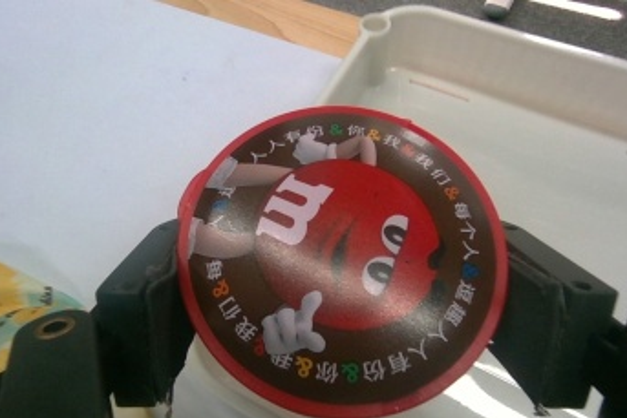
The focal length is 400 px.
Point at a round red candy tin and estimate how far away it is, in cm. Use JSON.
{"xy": [344, 252], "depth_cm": 7.9}
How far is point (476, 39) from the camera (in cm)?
20.0
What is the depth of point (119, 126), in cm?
23.8
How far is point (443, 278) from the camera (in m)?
0.08
